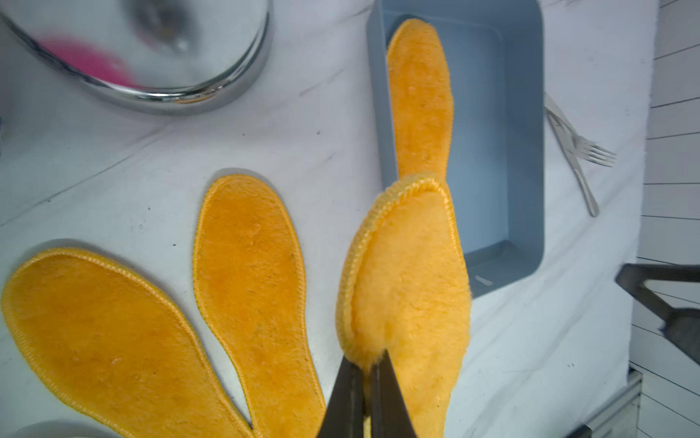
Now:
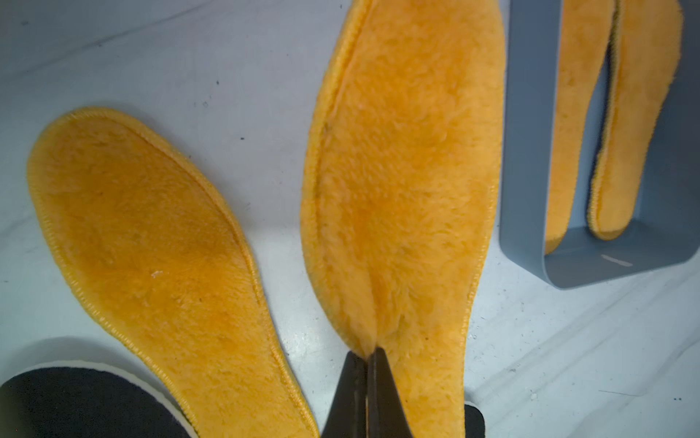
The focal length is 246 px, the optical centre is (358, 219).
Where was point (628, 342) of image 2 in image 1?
[521, 331]
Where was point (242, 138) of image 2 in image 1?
[175, 245]
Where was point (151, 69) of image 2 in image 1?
[94, 211]
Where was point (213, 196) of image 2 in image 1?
[155, 294]
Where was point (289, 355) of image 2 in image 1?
[234, 398]
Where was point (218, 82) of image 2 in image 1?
[150, 209]
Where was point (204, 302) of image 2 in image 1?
[158, 373]
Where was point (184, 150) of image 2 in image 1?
[128, 263]
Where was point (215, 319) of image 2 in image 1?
[168, 384]
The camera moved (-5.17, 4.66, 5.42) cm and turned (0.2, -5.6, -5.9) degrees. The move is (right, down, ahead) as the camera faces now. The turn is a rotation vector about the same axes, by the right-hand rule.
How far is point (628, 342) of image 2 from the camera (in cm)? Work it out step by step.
Same point in image 1: (521, 331)
Lens distortion: small, but non-square pixels can throw off triangulation
Depth ≈ 27.1 cm
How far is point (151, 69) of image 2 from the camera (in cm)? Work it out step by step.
Same point in image 1: (94, 211)
Lens distortion: small, but non-square pixels can throw off triangulation
Depth ≈ 11.8 cm
